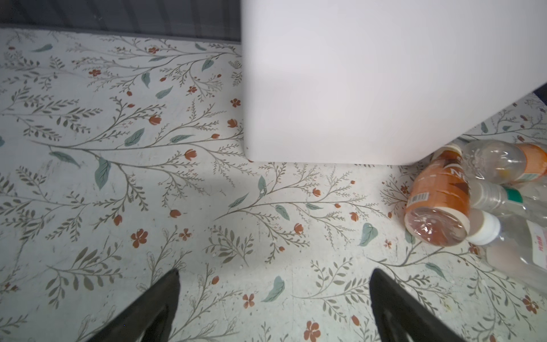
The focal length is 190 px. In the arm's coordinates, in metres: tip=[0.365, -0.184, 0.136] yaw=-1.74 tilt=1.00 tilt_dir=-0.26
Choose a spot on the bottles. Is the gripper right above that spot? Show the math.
Bottles: pixel (438, 195)
Going straight down, the gripper lands at: (255, 288)
Offset right in the picture ~ 0.196 m
Offset up in the picture ~ 0.080 m
Picture right, in the arm's axes = (cos(yaw), sin(yaw)) = (cos(-1.74), sin(-1.74)) = (-0.168, -0.986)
Picture up, in the arm's axes = (-sin(yaw), cos(yaw)) = (0.986, -0.168)
Move = offset right * picture right + offset up * picture up = 0.196 * (-0.168, -0.986) + 0.080 * (0.986, -0.168) = (0.046, -0.207) m
Goal = tip + move = (0.365, -0.184) + (0.046, -0.207) = (0.411, -0.391) m
Length of the move = sqrt(0.046**2 + (-0.207)**2) = 0.212 m
Lined up (within 0.02 m)? 0.212 >= 0.02, so no
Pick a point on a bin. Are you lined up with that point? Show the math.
Bin: pixel (385, 74)
Going straight down, the gripper lands at: (255, 288)
Offset right in the picture ~ 0.087 m
Offset up in the picture ~ 0.132 m
Picture right, in the arm's axes = (cos(yaw), sin(yaw)) = (cos(-1.74), sin(-1.74)) = (-0.168, -0.986)
Picture up, in the arm's axes = (-sin(yaw), cos(yaw)) = (0.986, -0.168)
Move = offset right * picture right + offset up * picture up = 0.087 * (-0.168, -0.986) + 0.132 * (0.986, -0.168) = (0.116, -0.108) m
Goal = tip + move = (0.365, -0.184) + (0.116, -0.108) = (0.481, -0.292) m
Length of the move = sqrt(0.116**2 + (-0.108)**2) = 0.158 m
Lined up (within 0.02 m)? 0.158 >= 0.02, so no
